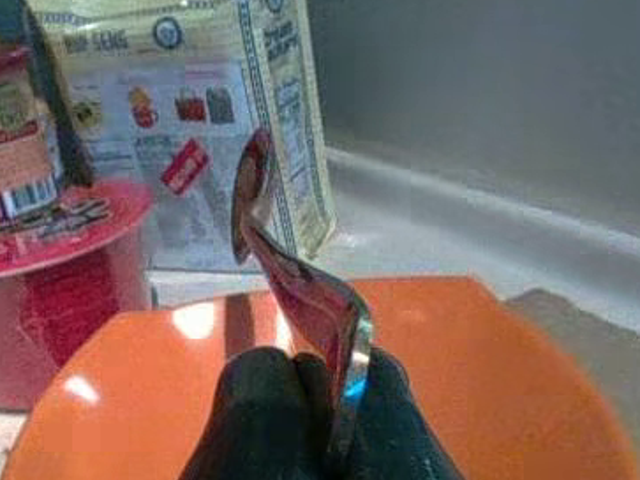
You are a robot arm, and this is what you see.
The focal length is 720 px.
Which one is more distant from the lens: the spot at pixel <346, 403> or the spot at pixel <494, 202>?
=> The spot at pixel <494, 202>
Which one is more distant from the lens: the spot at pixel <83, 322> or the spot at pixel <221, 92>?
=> The spot at pixel <221, 92>
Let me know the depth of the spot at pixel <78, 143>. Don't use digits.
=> Forty-six centimetres
